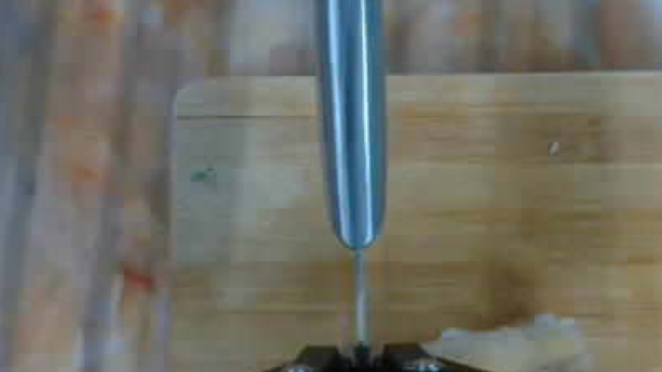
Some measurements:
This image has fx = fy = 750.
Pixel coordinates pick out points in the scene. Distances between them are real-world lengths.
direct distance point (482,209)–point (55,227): 0.185 m.
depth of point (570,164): 0.299 m.
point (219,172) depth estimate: 0.313 m.
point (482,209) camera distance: 0.301 m.
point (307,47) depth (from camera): 0.331 m.
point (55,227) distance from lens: 0.336 m.
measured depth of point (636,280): 0.293 m.
